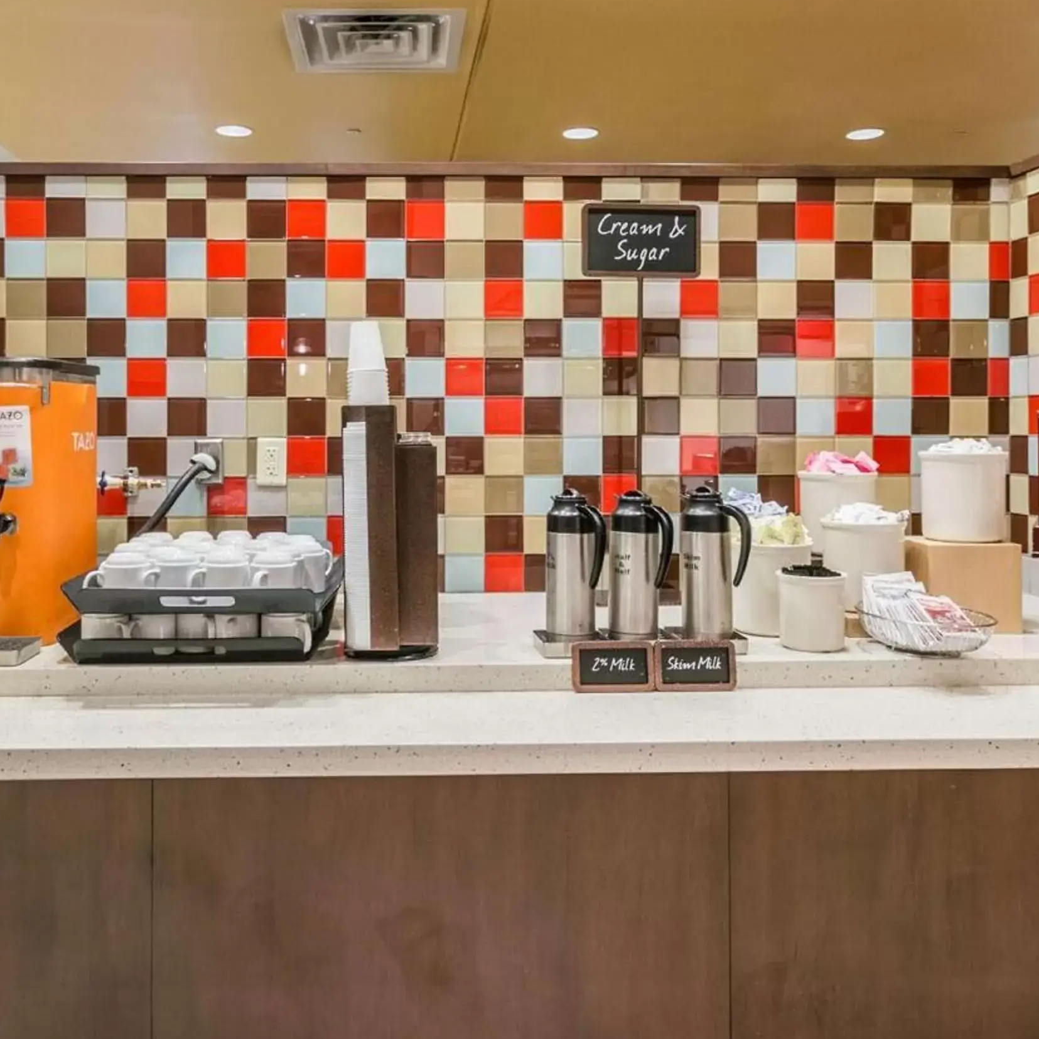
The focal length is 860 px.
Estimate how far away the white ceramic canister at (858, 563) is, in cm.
169.2
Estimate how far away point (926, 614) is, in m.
1.489
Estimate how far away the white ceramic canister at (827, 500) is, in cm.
185.5
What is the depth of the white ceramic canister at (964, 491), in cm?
168.8
